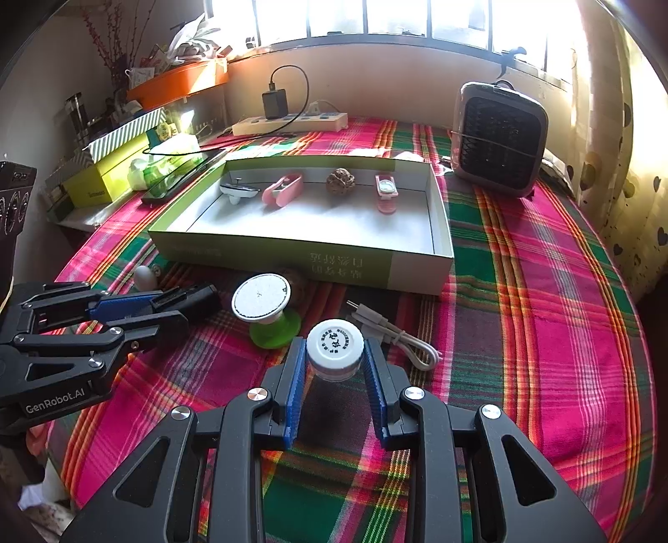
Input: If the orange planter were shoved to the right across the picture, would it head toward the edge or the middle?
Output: The middle
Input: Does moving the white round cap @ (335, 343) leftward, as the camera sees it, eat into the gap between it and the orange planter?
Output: Yes
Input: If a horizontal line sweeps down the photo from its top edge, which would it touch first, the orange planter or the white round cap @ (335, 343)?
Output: The orange planter
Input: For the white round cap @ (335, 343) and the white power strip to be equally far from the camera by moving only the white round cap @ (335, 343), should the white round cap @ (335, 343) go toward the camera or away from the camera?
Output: Away from the camera
